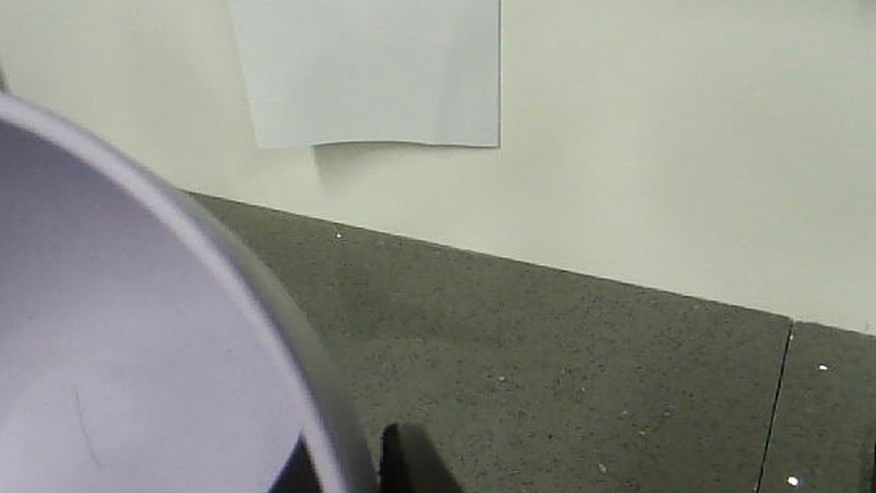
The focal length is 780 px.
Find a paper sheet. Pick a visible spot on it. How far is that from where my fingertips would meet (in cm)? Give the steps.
Where the fingertips would meet: pixel (368, 481), depth ≈ 12.0 cm
Paper sheet: pixel (364, 29), depth ≈ 60.7 cm
Forward = object depth - fingertip depth = 60.7 - 12.0 = 48.7 cm
Right of the fingertips ≈ -0.2 cm
Down from the fingertips ≈ -22.9 cm
Total distance = sqrt(forward^2 + right^2 + down^2) = sqrt(48.7^2 + (-0.2)^2 + (-22.9)^2) = 53.8 cm
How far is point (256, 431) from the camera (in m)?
0.14
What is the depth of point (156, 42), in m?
0.77
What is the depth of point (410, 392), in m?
0.60
